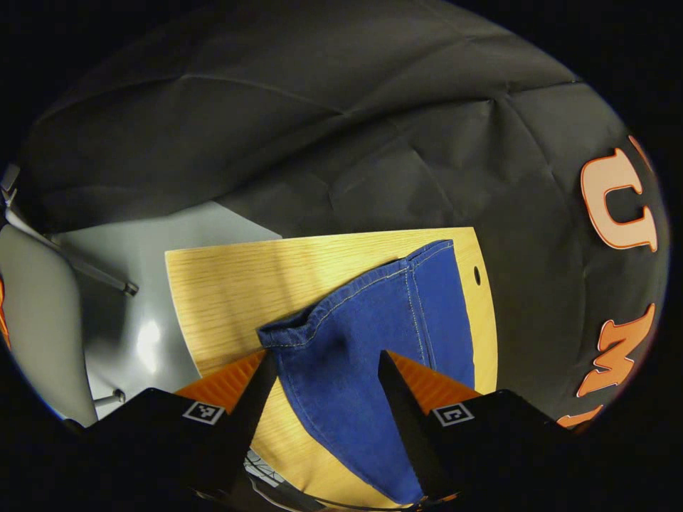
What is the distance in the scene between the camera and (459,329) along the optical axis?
14.66 inches

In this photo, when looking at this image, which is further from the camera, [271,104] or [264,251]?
[271,104]

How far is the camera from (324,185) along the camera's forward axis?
3.047ft

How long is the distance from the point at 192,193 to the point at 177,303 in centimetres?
73.9

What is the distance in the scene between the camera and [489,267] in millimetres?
685

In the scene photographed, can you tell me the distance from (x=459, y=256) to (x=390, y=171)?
1.519ft

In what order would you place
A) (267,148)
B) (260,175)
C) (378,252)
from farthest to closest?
(260,175)
(267,148)
(378,252)

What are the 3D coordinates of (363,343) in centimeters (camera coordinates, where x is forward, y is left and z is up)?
(19.0, -2.0, -8.9)

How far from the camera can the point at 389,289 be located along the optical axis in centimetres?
23.7

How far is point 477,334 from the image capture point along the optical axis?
485 mm

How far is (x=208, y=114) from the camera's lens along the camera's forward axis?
311 mm

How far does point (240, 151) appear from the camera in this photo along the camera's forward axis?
502 mm

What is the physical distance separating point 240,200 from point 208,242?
268mm

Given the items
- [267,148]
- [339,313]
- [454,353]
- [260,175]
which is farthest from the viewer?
[260,175]

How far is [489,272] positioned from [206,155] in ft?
3.172

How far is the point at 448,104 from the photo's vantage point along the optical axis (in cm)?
47.3

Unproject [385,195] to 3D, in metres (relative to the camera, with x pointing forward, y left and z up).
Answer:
(0.845, -0.172, 0.265)

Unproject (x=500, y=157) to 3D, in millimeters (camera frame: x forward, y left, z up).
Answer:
(521, -505, 350)

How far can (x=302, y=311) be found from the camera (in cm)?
16.4

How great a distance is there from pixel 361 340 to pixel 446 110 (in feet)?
2.392

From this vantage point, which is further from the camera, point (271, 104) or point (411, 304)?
point (271, 104)

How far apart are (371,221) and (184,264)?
33.98 inches

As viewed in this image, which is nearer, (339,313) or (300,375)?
(300,375)
